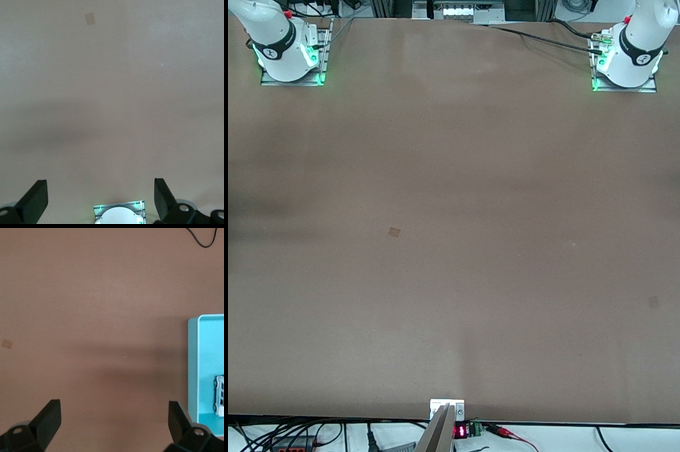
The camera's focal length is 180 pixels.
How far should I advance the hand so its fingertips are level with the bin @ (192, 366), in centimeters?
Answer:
33.1 cm
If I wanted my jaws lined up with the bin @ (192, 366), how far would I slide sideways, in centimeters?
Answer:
18.9 cm to the right
